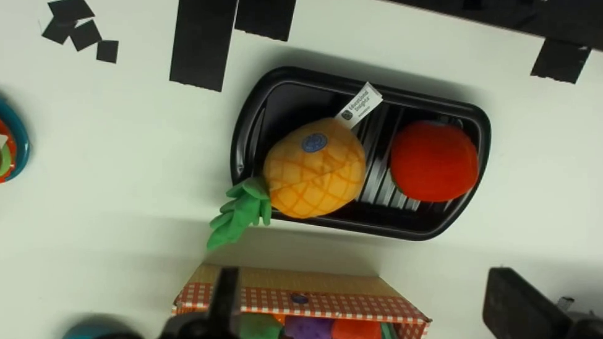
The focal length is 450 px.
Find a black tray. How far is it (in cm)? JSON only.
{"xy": [297, 96], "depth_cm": 43.7}
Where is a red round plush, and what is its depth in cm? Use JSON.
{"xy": [434, 169], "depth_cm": 41.3}
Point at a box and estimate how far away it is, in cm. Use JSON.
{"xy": [313, 294], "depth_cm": 49.1}
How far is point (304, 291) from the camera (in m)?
0.50
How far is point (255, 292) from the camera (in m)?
0.48
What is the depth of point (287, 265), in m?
0.55
